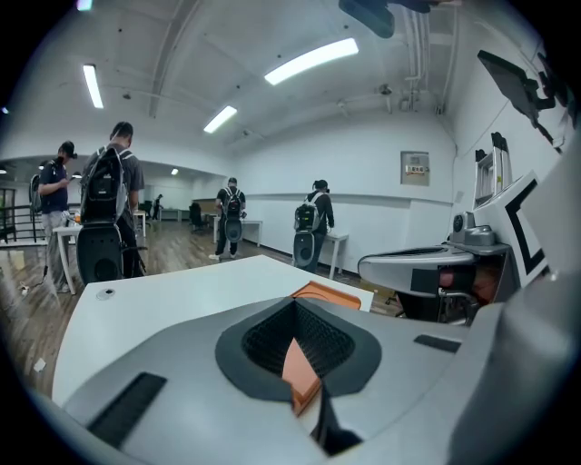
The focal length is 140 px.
Q: What's the distance to the spot at pixel 194,166 from the camera position?
A: Around 3.32 metres.
Q: Verify: the spot at pixel 270,128 has smaller depth from the camera than the spot at pixel 249,106.
A: No.
Q: how far away is the spot at pixel 342,204 from the camera in this shot
A: 2.41 metres from the camera.
Q: What's the camera's distance to the spot at pixel 338,163?
A: That's 2.32 metres.
Q: Who's farther from the camera here, the spot at pixel 195,222 or the spot at pixel 192,265?
A: The spot at pixel 195,222, I'd say.
